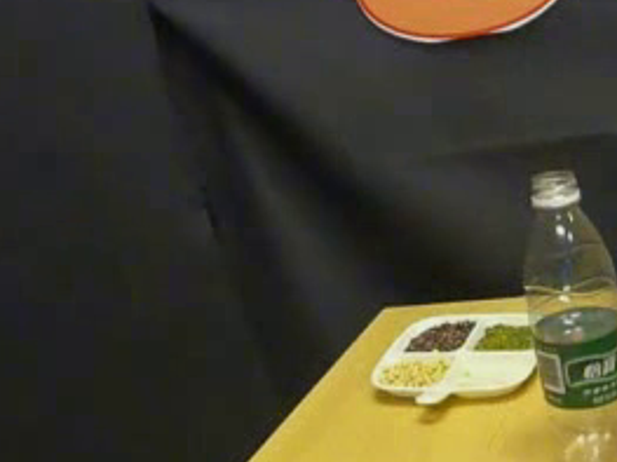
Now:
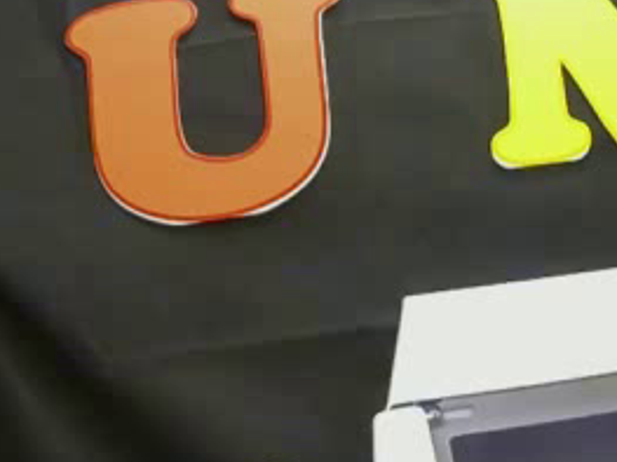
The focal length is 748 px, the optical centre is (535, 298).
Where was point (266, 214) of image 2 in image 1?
[516, 31]
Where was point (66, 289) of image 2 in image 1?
[325, 105]
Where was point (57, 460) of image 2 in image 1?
[306, 256]
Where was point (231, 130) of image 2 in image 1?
out of view
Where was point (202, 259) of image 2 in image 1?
[455, 73]
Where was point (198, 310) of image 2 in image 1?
[451, 120]
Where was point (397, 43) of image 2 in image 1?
out of view
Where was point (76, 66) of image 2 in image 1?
out of view
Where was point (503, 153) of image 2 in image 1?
out of view
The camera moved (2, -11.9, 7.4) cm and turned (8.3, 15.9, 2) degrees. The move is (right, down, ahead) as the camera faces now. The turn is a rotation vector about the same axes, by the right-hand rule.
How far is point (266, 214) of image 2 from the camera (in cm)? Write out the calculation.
Same point in image 1: (516, 31)
Lens distortion: too large to triangulate
Depth by eye: about 72.4 cm
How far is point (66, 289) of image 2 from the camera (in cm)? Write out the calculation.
Same point in image 1: (325, 105)
Lens distortion: too large to triangulate
Depth by eye: about 68.3 cm
